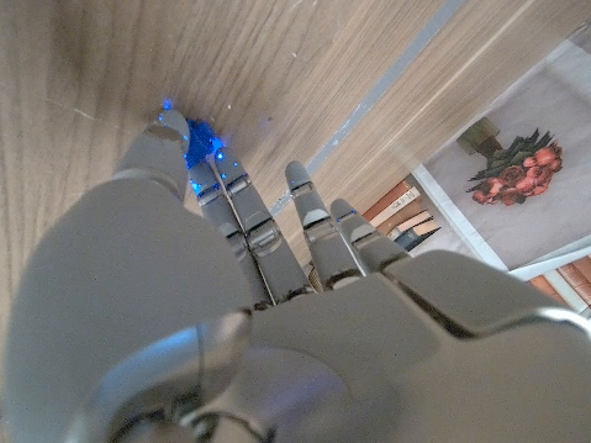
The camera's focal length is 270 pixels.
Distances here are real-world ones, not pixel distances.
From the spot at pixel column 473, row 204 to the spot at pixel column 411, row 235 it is 9 cm.
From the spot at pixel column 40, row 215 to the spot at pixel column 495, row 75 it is 42 cm.
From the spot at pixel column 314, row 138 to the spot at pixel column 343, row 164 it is 8 cm.
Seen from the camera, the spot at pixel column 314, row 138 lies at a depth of 22 cm.
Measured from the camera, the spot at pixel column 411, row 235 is 46 cm away.
